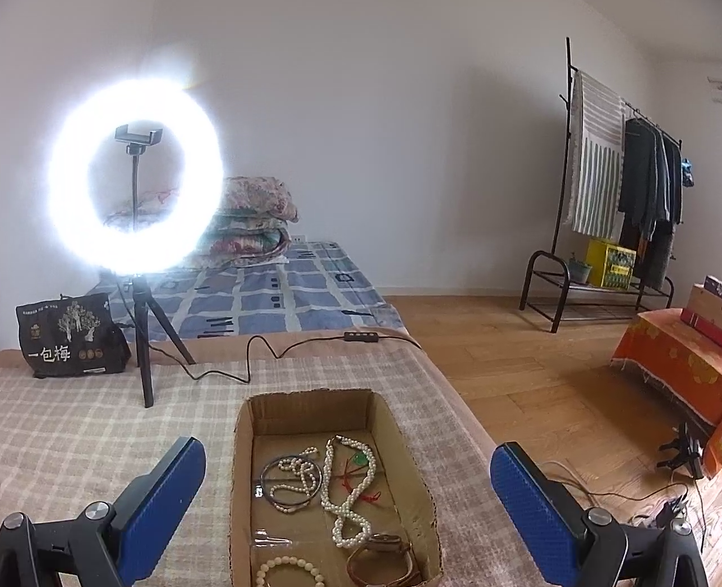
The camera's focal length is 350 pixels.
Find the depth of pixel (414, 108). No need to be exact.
~1.6m
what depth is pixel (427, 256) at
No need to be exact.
~1.9m
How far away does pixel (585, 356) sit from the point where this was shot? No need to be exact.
~1.4m
